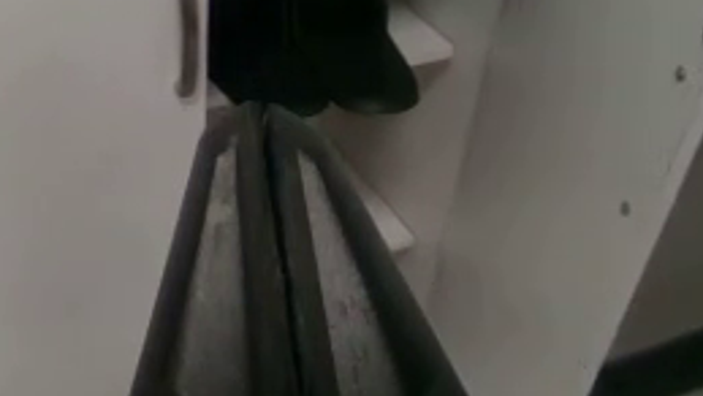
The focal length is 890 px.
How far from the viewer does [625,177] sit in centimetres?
60.7

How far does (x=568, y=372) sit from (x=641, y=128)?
0.217 m

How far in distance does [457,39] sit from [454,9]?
0.075 ft

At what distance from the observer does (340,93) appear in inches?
24.75

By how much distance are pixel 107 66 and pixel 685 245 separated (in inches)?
25.33

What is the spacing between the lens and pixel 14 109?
46.9 cm

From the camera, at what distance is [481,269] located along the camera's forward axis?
2.513 feet

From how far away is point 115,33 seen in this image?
1.555ft

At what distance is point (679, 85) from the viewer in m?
0.554

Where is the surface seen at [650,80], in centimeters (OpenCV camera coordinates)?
(17.4, -7.1, 57.1)

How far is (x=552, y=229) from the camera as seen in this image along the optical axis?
681 millimetres

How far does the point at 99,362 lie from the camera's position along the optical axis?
626mm

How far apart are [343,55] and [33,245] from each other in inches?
10.44

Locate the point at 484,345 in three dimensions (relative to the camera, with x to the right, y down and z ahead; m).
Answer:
(0.108, 0.125, 0.792)

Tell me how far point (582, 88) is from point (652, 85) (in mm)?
57

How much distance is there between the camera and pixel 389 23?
2.303ft

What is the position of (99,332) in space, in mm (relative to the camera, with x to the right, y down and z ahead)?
(-177, 95, 608)
